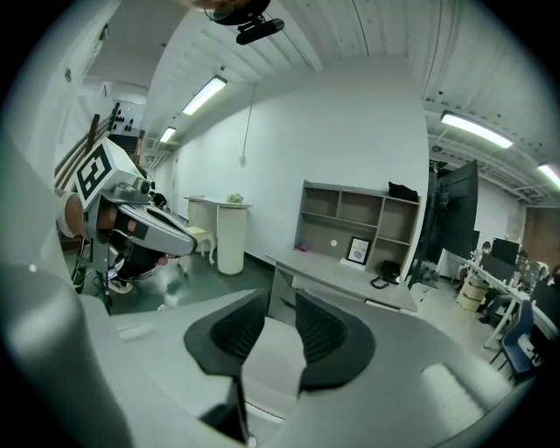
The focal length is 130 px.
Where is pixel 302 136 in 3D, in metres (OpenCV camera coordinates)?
(0.231, -0.877, 1.168)

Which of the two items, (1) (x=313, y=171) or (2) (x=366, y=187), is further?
(1) (x=313, y=171)

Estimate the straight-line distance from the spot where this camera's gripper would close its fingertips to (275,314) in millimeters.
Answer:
1368

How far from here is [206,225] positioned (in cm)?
161.9

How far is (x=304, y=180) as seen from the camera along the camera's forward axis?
1089 millimetres

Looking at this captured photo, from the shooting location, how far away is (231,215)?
3.972 ft

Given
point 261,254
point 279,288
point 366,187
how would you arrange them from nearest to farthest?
point 366,187
point 279,288
point 261,254

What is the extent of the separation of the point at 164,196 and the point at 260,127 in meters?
5.639

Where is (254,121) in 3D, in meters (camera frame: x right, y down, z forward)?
(-0.335, -1.391, 1.511)

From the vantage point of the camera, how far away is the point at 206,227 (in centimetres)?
162.4

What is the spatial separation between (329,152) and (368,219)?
0.658 metres

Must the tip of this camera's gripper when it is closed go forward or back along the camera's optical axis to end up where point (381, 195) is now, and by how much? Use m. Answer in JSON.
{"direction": "forward", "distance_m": 0.656}

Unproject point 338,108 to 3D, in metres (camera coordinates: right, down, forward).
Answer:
(0.548, -1.068, 0.937)

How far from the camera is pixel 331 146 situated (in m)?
1.028

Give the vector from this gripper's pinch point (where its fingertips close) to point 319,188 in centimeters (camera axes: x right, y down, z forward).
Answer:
(33.9, -34.3, 92.7)

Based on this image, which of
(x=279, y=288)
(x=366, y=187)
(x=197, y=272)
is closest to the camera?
(x=366, y=187)

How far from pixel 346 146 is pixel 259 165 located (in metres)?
0.971

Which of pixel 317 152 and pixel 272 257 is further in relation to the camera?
pixel 317 152

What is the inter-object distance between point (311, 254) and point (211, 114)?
10.930ft

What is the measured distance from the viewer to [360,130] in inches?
34.37

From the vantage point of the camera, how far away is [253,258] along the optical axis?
1682 mm

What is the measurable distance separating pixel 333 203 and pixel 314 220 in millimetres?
234

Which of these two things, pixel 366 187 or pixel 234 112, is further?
pixel 234 112

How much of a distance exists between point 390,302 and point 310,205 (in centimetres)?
93.9

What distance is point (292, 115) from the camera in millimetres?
1196

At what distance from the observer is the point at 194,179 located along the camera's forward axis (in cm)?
260.6

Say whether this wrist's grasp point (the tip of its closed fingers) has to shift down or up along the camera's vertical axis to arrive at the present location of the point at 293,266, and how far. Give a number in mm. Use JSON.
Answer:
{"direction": "down", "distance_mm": 230}
